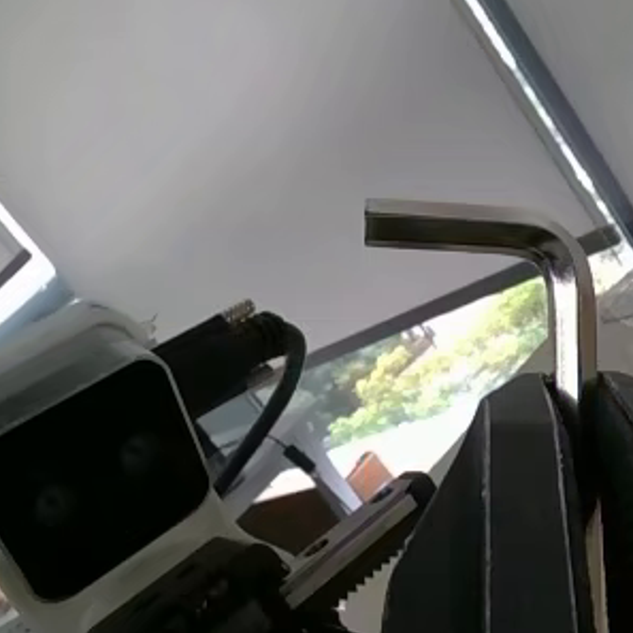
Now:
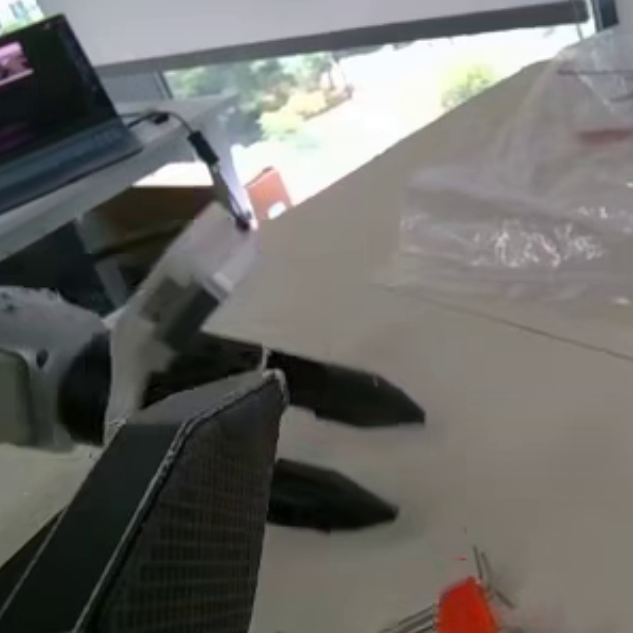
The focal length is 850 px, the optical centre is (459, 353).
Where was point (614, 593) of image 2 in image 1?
out of view
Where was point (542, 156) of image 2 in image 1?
hidden
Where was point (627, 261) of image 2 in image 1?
out of view
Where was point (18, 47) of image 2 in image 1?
hidden
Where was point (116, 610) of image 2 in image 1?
on the gripper
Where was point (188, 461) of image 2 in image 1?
on the gripper
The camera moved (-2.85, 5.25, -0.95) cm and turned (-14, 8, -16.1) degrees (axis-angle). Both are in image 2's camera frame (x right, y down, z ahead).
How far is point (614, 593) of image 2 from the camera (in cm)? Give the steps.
In image 1: out of view, so can't triangulate
Depth: about 30.2 cm
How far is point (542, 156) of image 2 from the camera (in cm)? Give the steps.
In image 1: hidden, so can't triangulate
Depth: about 63.2 cm
